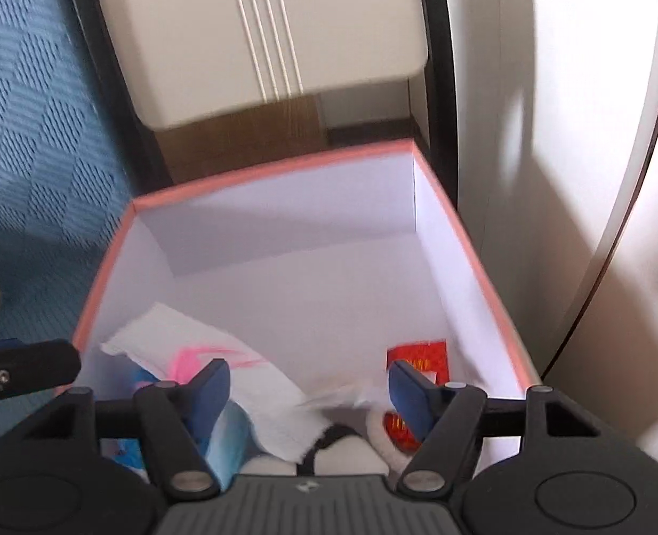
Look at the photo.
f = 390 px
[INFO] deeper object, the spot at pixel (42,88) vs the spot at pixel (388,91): The spot at pixel (388,91).
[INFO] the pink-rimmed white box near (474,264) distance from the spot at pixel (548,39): 28.0 centimeters.
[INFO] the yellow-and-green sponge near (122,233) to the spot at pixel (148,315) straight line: No yellow-and-green sponge in this image.
